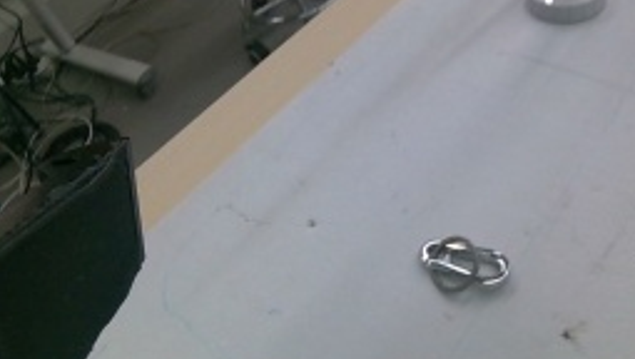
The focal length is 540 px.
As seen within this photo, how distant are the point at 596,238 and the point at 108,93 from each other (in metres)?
1.587

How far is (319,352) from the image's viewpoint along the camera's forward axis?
0.293m

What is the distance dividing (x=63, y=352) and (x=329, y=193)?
28.7cm

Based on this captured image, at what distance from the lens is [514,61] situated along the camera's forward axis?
38.1cm

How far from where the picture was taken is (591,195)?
0.995 ft

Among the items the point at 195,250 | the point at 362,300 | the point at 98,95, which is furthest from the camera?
the point at 98,95

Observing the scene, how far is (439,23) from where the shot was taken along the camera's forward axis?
1.402 ft

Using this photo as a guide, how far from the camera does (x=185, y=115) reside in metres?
1.490

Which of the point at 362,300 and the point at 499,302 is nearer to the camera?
the point at 499,302

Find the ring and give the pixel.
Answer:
[464,263]

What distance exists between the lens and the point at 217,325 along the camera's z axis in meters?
0.319

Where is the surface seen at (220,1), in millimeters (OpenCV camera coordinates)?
(-330, -608, 1812)

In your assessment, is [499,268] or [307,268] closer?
[499,268]

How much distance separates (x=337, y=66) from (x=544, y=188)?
18.9cm

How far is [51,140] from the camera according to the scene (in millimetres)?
1485

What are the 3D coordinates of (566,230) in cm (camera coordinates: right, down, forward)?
(13.8, 2.8, 29.6)

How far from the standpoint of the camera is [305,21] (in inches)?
59.38

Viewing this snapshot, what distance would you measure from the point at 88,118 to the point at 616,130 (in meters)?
1.492
